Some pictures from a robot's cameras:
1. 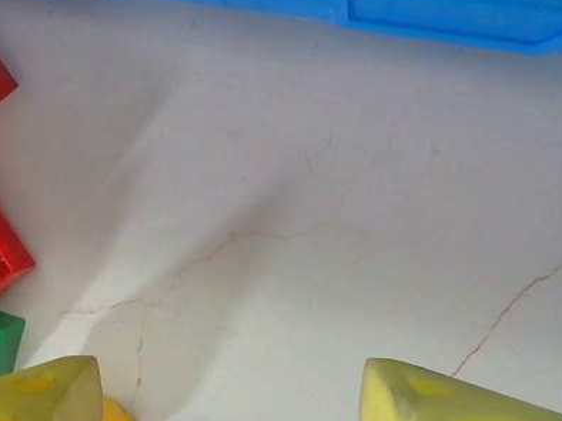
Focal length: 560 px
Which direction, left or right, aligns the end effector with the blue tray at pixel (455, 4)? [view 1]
Right.
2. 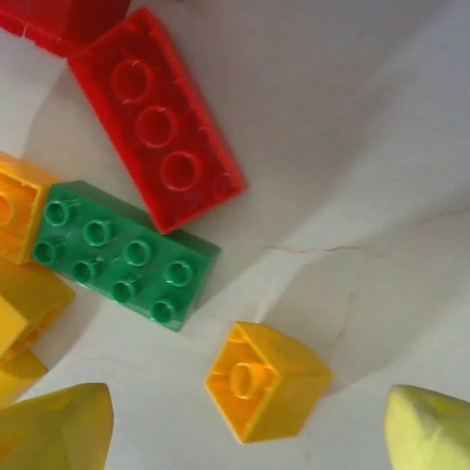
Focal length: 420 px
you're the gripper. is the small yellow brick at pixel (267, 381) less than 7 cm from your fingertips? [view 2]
Yes.
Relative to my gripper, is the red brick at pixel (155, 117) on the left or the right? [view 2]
Left.
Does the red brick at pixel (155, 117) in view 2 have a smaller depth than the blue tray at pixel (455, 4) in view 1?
Yes.
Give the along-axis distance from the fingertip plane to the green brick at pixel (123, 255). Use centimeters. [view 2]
Approx. 6.3 cm.
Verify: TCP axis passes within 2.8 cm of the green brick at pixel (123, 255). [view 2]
No.
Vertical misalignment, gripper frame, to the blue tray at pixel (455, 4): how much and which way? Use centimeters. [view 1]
4.4 cm up.
